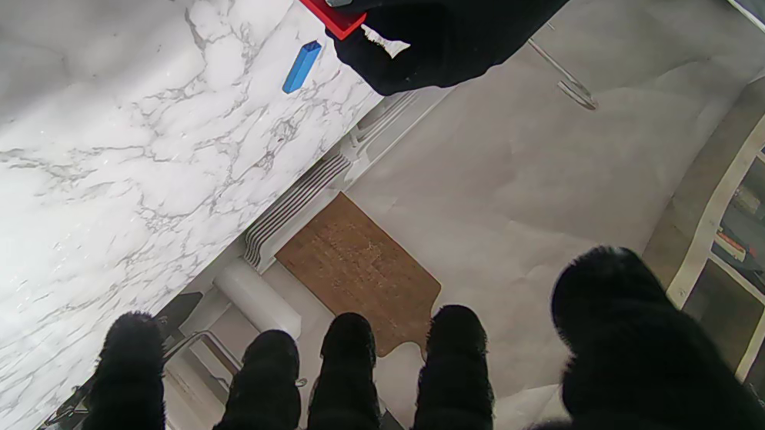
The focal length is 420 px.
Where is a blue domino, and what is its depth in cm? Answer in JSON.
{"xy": [310, 49], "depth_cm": 31.8}
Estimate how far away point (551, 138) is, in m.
0.821
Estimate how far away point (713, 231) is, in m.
0.718
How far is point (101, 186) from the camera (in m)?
0.237
